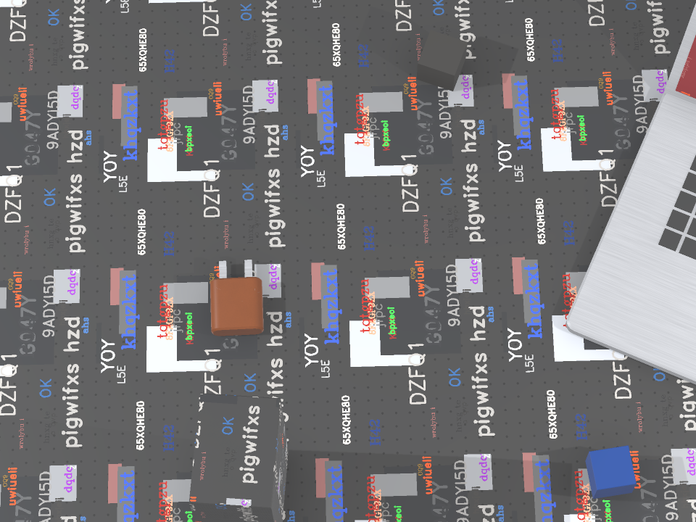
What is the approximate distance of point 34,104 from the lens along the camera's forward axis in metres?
1.901

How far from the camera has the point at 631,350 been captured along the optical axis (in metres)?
1.809

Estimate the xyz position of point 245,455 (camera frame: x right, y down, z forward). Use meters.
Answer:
(-0.078, 0.148, 1.621)

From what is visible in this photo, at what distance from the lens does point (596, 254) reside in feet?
6.029

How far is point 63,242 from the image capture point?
1.858 m

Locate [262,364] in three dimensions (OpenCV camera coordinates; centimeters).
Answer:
(-7.3, 8.8, 182.0)

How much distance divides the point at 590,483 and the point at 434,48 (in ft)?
1.327

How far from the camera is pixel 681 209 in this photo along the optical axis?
1851 millimetres

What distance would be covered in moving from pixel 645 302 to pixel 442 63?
274mm

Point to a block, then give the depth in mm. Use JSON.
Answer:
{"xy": [610, 472], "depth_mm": 1753}

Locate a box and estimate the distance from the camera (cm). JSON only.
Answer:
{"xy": [238, 460], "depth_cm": 162.0}

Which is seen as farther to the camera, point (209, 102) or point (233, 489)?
point (209, 102)

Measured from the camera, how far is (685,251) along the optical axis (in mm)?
1837

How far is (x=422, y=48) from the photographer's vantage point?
1.916 meters

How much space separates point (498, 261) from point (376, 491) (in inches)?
9.01

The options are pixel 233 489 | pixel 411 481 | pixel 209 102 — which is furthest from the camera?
pixel 209 102

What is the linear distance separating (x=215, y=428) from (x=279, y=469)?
0.259ft

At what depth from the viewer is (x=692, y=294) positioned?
1.825 metres

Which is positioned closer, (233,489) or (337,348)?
(233,489)
